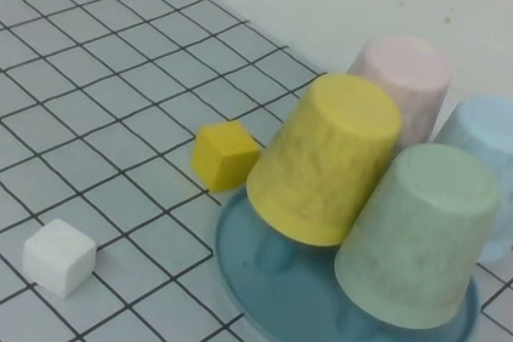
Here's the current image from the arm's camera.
**What's the z-distance of the cup at (405, 262) from the camera in cm?**
46.4 cm.

**is the cup at (405, 262) over 3 cm wide
Yes or no?**
Yes.

**Give me the longest visible dimension of the cup at (405, 262). Report lengths in cm.**
10.3 cm.

**Tell me the distance from the camera to the yellow cube. Report lengths in cm.**
60.8 cm.

